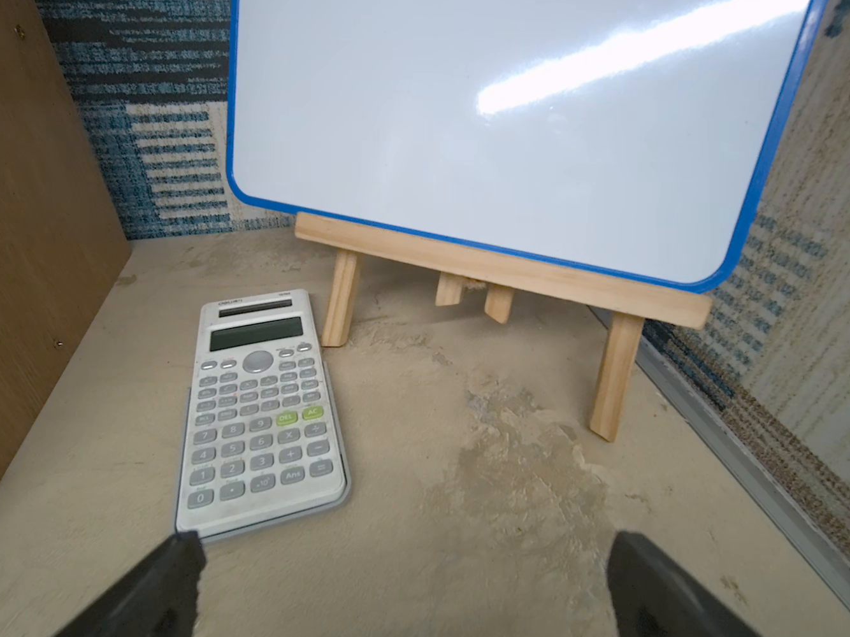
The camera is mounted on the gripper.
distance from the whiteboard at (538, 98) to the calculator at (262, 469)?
That's roughly 223 mm.

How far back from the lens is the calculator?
The camera is 216 mm from the calculator.

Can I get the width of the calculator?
It measures about 80 mm.

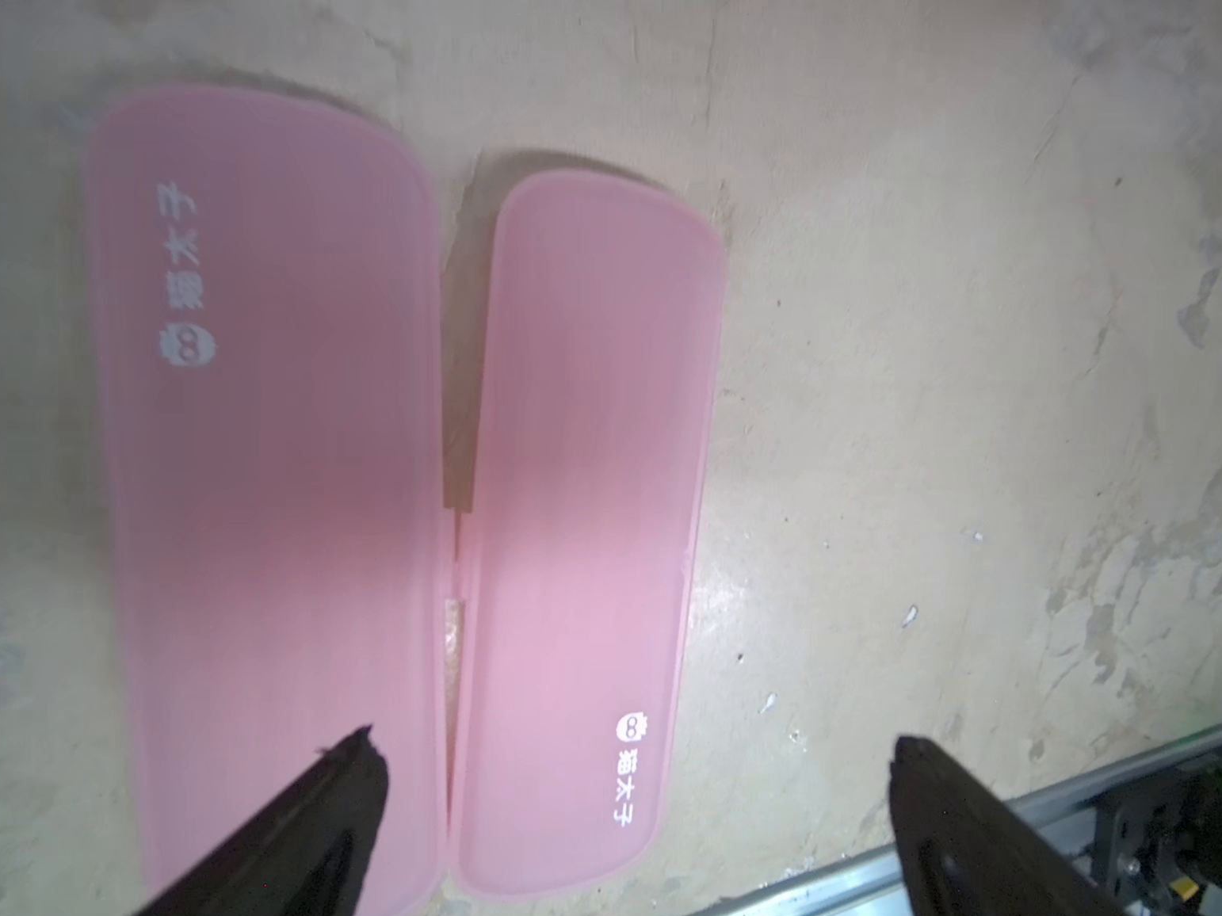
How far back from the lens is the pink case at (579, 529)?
The camera is 167 mm from the pink case at (579, 529).

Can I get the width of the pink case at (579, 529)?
It measures about 74 mm.

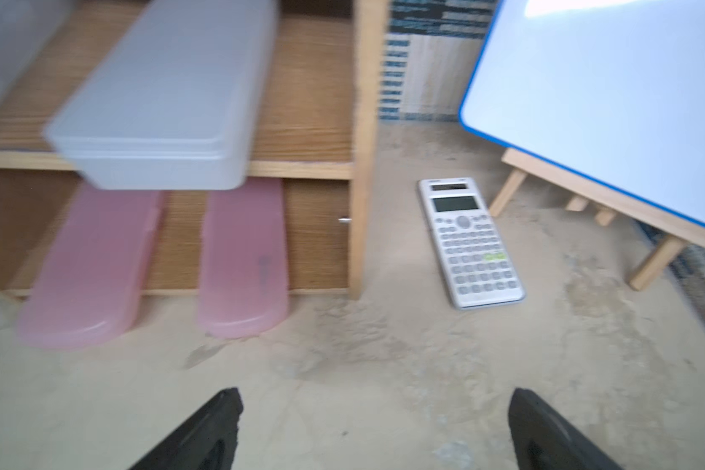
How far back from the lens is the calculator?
The camera is 311 mm from the calculator.

